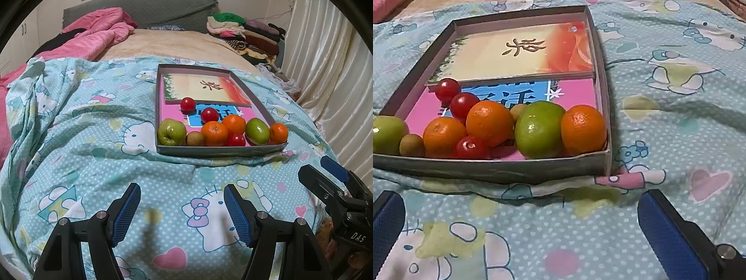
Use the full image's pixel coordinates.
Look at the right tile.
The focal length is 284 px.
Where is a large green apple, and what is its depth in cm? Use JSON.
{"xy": [539, 130], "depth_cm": 21.1}
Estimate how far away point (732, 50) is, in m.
0.307
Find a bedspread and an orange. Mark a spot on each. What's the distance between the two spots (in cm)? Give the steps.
Bedspread: pixel (711, 120), depth: about 23.1 cm
Orange: pixel (583, 129), depth: about 18.7 cm
Difference in the image plane: about 14.1 cm
Depth difference = 23.1 - 18.7 = 4.4 cm
Straight-line distance = sqrt(difference in the image plane^2 + depth difference^2) = sqrt(14.1^2 + 4.4^2) = 14.8 cm
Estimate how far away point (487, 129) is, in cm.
23.1
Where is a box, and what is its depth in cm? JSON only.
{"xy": [489, 165], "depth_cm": 20.3}
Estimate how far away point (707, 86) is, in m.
0.248
